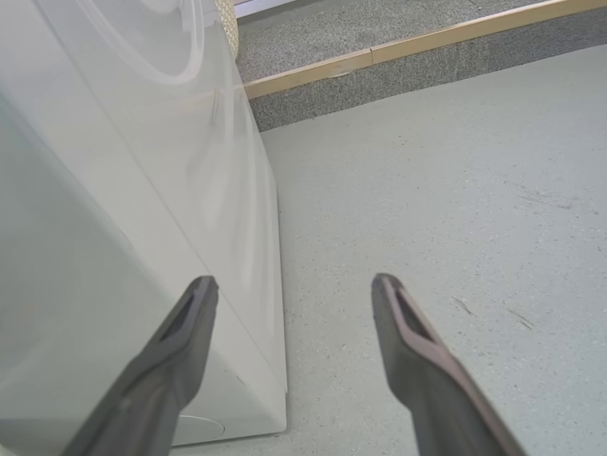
Relative to the camera, point column 289, row 181 sits at a depth of 69.0 centimeters.
Of point column 325, row 235 and point column 478, row 60, the more distant from the viewpoint is point column 478, row 60.
A straight line from point column 289, row 181 to point column 35, row 354 would be 50.0 centimeters long.
From the camera's viewpoint, the closer of point column 512, row 256 and point column 247, row 340 is point column 247, row 340.
